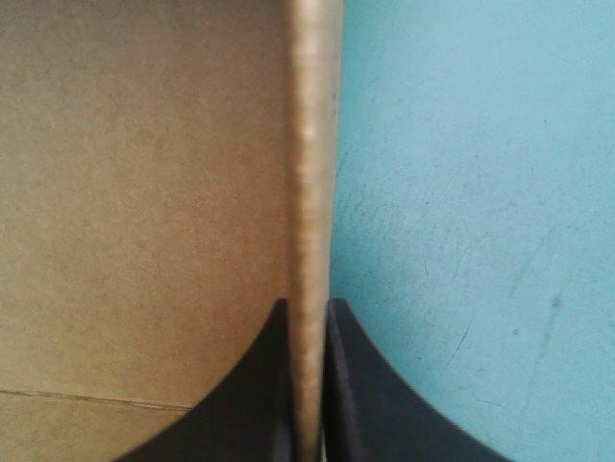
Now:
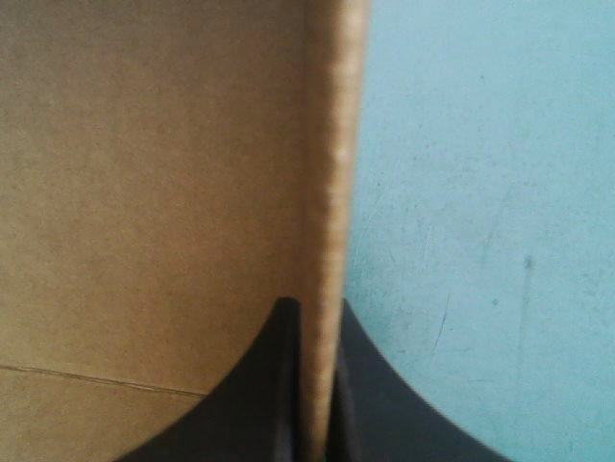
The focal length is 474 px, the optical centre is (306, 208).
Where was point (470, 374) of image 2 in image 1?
[478, 393]
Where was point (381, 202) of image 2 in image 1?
[425, 219]
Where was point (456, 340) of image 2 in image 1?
[472, 358]
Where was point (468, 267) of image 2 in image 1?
[496, 294]
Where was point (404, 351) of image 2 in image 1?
[419, 358]
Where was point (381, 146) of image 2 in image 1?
[435, 169]
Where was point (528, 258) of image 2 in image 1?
[557, 297]
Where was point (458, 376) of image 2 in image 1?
[467, 392]
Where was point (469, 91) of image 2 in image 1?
[530, 133]
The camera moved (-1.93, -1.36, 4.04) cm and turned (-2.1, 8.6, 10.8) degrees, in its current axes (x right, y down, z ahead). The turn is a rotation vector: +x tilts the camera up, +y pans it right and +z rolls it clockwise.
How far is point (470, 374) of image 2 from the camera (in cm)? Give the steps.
In image 1: (478, 393)
Lens distortion: small
Without the rotation = (478, 393) rotated by (2.1, -8.6, -10.8) degrees = (428, 339)
Parallax in x = 428 - 470 = -42 px
Pixels from centre = 428 - 306 = 122 px
Depth = (focal length * move right - pixels from centre * move ahead) / parallax = (474 * (-1.93) - 122 * 4.04) / (-42) = (-914.82 - 492.88) / (-42) = -1407.7 / (-42) = 33.5 cm
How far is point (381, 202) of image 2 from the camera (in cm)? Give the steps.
In image 1: (425, 219)
Lens distortion: small
Without the rotation = (425, 219) rotated by (2.1, -8.6, -10.8) degrees = (350, 186)
Parallax in x = 350 - 381 = -31 px
Pixels from centre = 350 - 306 = 44 px
Depth = (focal length * move right - pixels from centre * move ahead) / parallax = (474 * (-1.93) - 44 * 4.04) / (-31) = (-914.82 - 177.76) / (-31) = -1092.58 / (-31) = 35.2 cm
